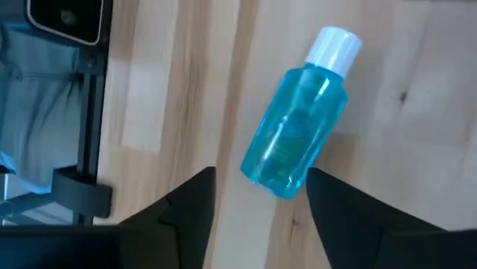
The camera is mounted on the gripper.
fingertips to the blue tube near (295, 128) along approach axis: 2.0 cm
the blue tube near (295, 128) sideways correction: right: 1.8 cm
vertical aim offset for the blue tube near (295, 128), gripper frame: up: 1.6 cm
